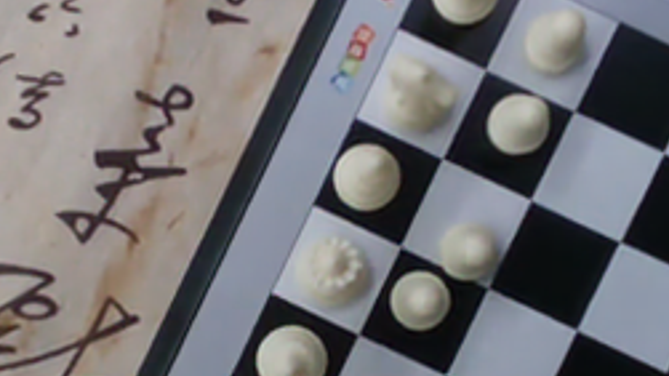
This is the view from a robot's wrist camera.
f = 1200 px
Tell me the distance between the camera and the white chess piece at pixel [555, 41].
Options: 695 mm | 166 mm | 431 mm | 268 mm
268 mm
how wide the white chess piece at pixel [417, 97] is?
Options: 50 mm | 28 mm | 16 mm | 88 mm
16 mm
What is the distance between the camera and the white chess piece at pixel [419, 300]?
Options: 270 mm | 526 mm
270 mm
